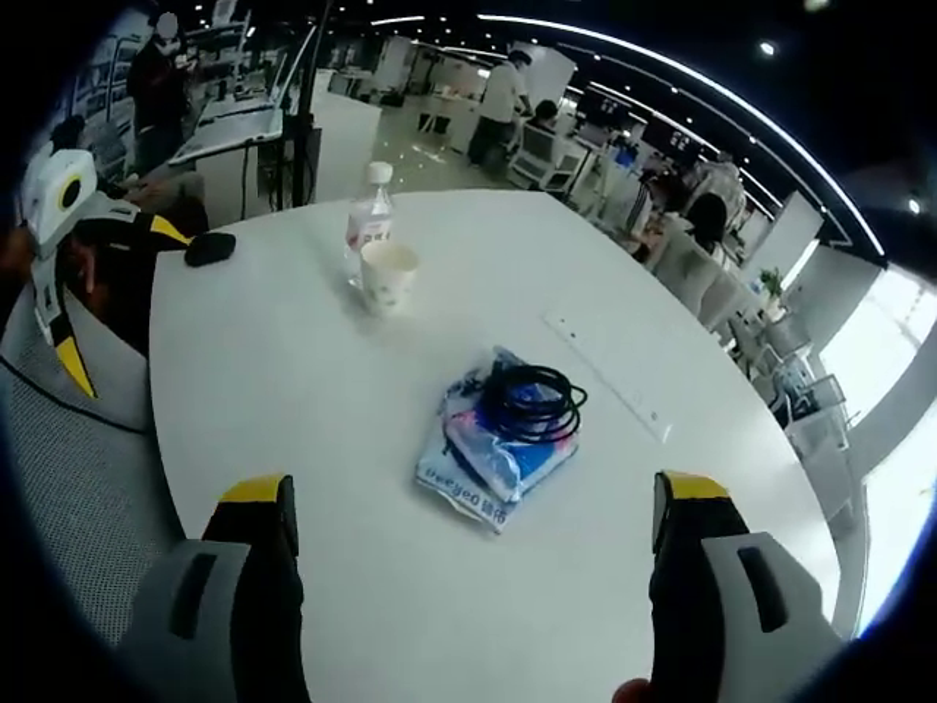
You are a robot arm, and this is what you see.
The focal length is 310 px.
Prompt: Length of the paper cup located at (385, 296) (cm)?
Response: ~9.3 centimetres

Prompt: Along the viewing direction, how far away is the paper cup located at (385, 296) (cm)?
Response: ~35.6 centimetres

Prompt: How far is the plastic bottle located at (372, 211) from me, looking through this camera (cm)?
Response: ~33.3 centimetres

